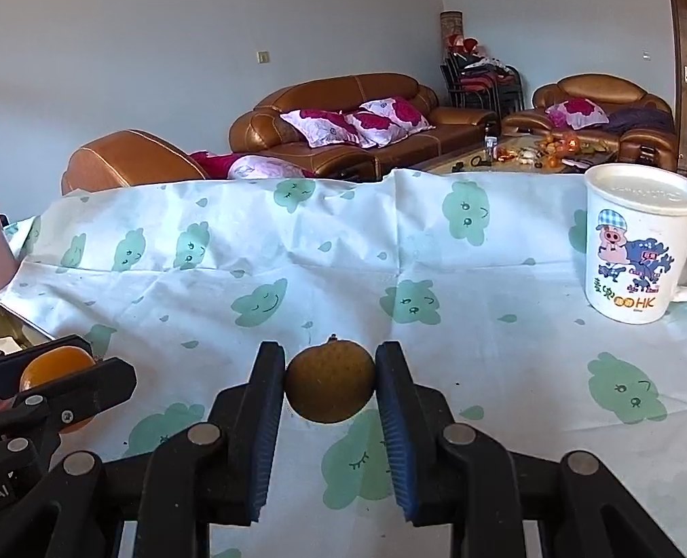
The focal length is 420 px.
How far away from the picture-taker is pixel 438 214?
0.38m

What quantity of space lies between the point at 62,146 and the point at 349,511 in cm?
257.7

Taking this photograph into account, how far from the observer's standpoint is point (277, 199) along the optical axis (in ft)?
1.38

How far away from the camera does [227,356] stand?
283 millimetres

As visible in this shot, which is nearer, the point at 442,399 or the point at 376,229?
the point at 442,399

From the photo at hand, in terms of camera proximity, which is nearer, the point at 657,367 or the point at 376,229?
the point at 657,367

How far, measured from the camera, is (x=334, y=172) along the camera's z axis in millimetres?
2239

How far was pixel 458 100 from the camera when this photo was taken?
3.86 metres

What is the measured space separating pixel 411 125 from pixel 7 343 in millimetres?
3045

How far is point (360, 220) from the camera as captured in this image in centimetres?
39.0

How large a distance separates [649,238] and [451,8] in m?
4.89

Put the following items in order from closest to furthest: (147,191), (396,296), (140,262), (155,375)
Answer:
(155,375), (396,296), (140,262), (147,191)

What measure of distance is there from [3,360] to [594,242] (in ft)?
1.17

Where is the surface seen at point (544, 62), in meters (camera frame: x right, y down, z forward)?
(2.082, -2.159, 3.476)

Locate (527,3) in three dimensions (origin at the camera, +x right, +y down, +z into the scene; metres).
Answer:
(1.942, -2.777, 3.297)

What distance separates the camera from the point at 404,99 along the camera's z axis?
3368mm

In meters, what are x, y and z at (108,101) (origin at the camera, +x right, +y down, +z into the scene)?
(-1.422, -1.057, 2.070)

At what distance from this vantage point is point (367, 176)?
2362mm

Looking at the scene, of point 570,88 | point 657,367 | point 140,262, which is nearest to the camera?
point 657,367

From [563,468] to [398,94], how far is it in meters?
3.67

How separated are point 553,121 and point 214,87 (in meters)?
2.63

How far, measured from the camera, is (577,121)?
2.76m
